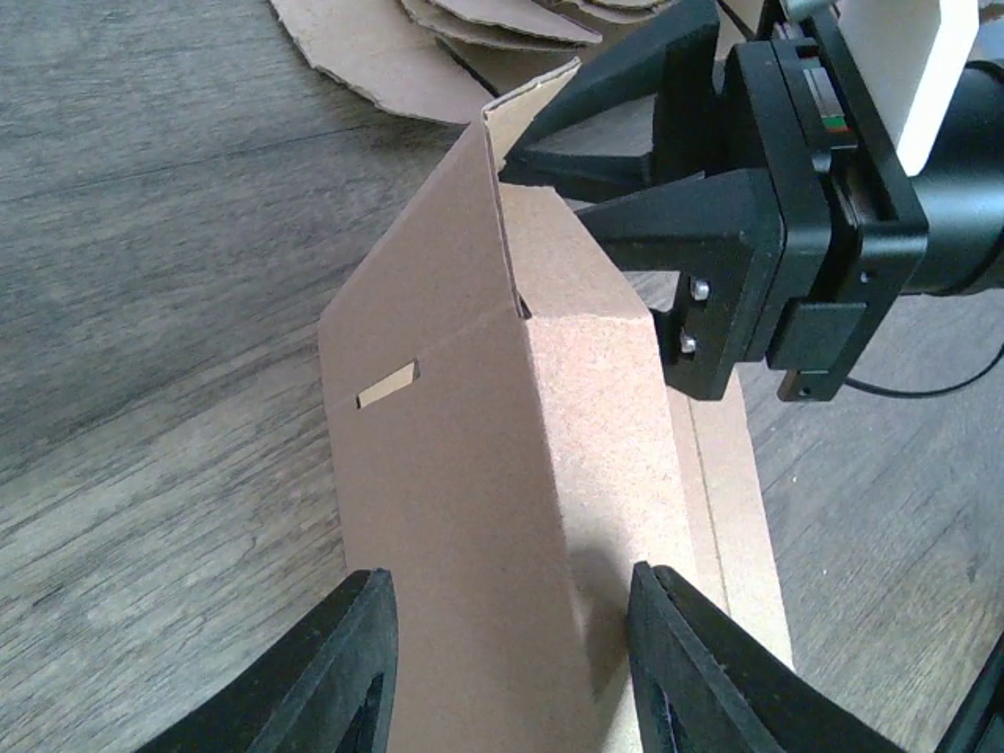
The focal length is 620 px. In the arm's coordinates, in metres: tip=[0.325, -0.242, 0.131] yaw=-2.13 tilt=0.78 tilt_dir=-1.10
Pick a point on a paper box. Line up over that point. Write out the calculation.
Paper box: pixel (518, 455)
Where the gripper would land: (435, 584)
Gap right in the picture ≈ 0.003 m
Gap up in the picture ≈ 0.023 m
Picture right, in the arm's axes = (cos(yaw), sin(yaw)) = (cos(-2.13), sin(-2.13)) = (-0.531, -0.848)
Picture up, in the arm's axes = (-sin(yaw), cos(yaw)) = (0.848, -0.531)
Move = gap right × picture right + gap up × picture up = 0.003 × (-0.531, -0.848) + 0.023 × (0.848, -0.531) = (0.018, -0.015) m
New position = tip + move = (0.325, -0.242) + (0.018, -0.015) = (0.343, -0.257) m
Length of the move = √(0.018² + (-0.015)²) = 0.023 m
Lined up to begin with (within 0.02 m)? 0.023 ≥ 0.02, so no
